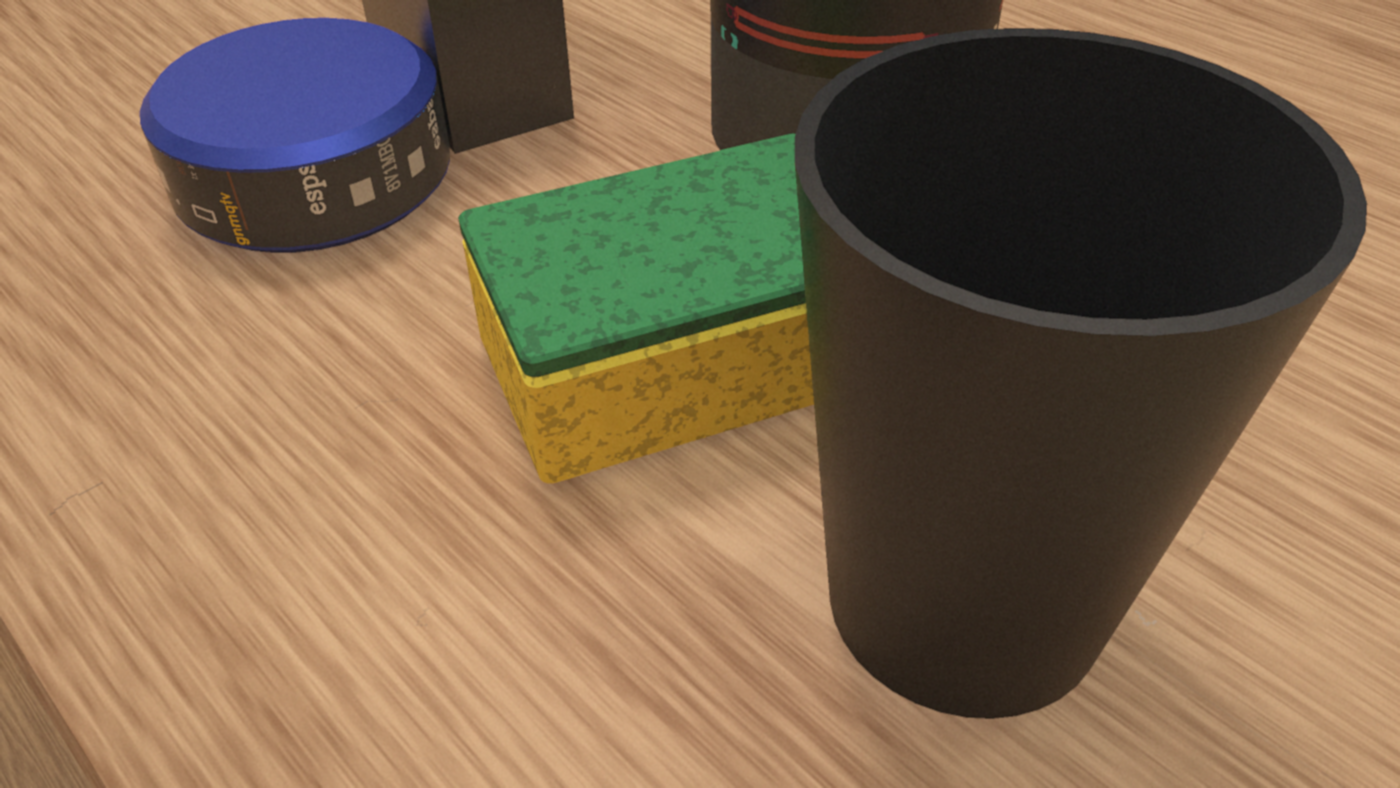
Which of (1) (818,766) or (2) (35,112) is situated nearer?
(1) (818,766)

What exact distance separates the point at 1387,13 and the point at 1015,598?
367mm

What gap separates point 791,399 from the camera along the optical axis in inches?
11.24

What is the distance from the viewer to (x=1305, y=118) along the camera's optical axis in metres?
0.181

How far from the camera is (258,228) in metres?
0.330

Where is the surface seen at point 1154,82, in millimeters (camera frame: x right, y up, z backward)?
(77, 53, -199)

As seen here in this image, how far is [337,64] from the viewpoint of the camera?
350 millimetres

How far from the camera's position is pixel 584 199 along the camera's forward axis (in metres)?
0.288

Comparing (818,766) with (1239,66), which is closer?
(818,766)

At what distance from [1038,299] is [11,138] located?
34.0 centimetres

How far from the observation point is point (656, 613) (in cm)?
24.8

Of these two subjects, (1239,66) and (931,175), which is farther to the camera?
(1239,66)

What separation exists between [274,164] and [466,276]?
0.059 metres

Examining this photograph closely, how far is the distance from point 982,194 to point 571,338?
3.52 inches

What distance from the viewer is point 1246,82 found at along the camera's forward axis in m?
0.189

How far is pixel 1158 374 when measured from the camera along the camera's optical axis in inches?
5.94

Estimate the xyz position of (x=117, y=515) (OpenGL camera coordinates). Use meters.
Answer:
(-0.133, -0.028, -0.269)
